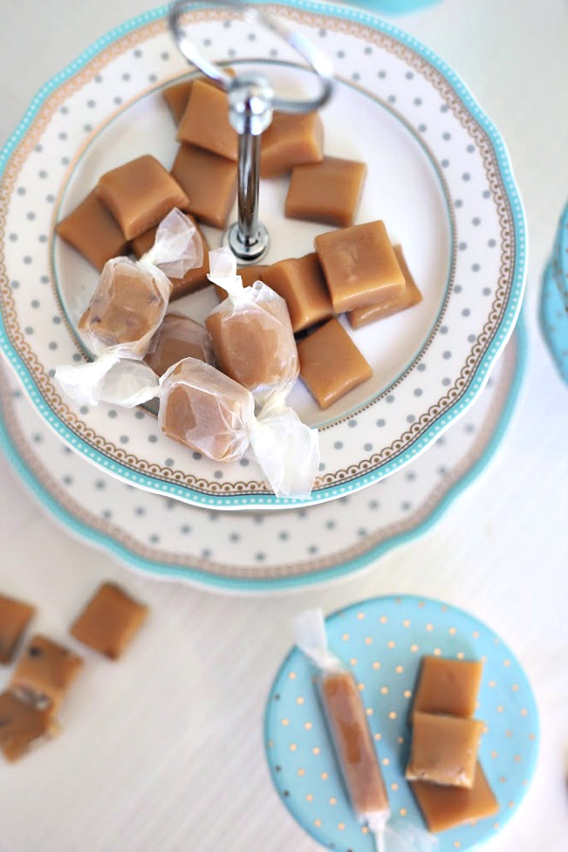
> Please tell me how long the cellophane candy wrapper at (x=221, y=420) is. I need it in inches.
2.9
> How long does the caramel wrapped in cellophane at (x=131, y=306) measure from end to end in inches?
2.7
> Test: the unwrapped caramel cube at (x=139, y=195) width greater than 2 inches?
No.
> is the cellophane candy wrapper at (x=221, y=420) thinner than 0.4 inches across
No.
